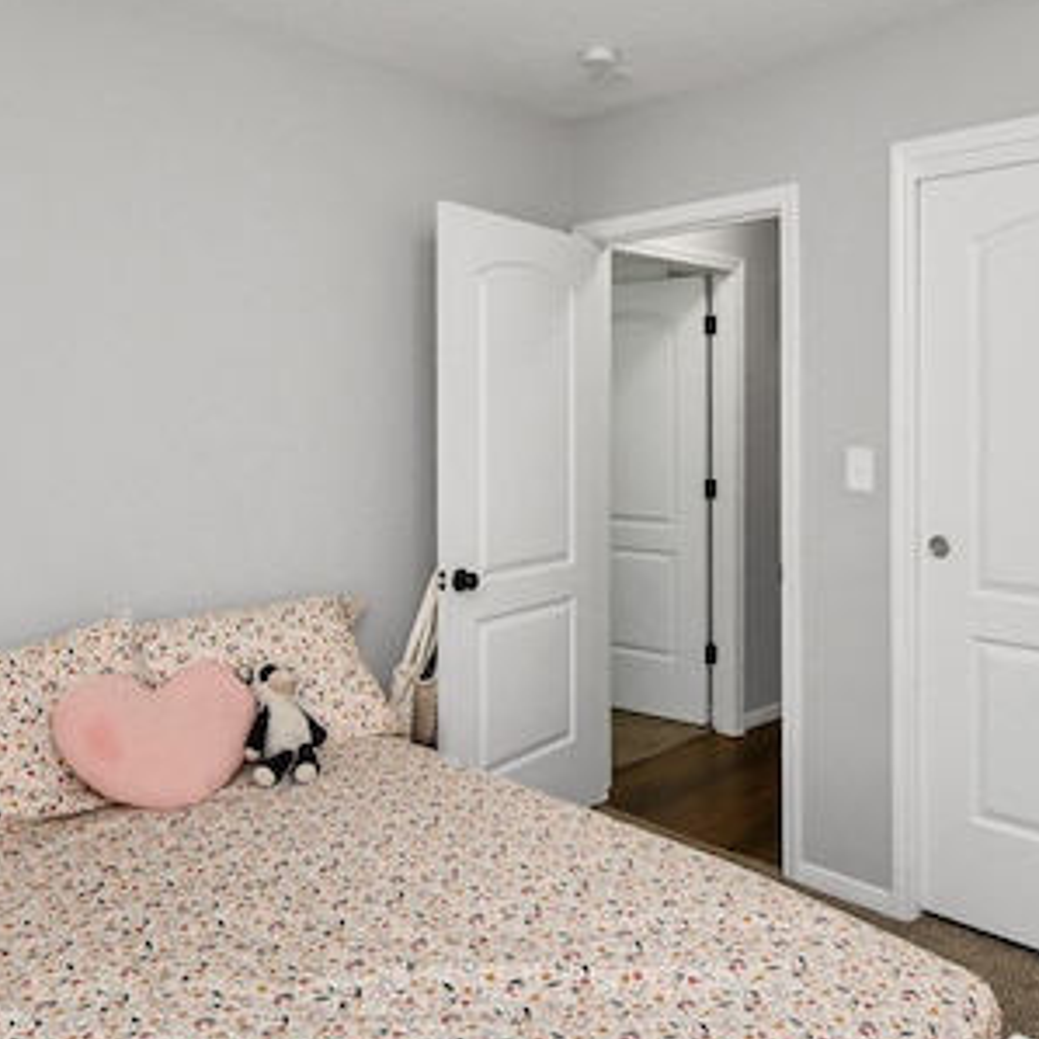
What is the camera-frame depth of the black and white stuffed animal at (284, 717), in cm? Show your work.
Opposite edges: (273, 664), (273, 786)
Actual size across the line of sight ~ 28.5 cm
Apparent size = 786 - 664 = 122 px
Focal length ~ 1050 px
Distance from the camera = focal length * actual size / apparent size = 1050 * 28.5 / 122 = 245.3 cm
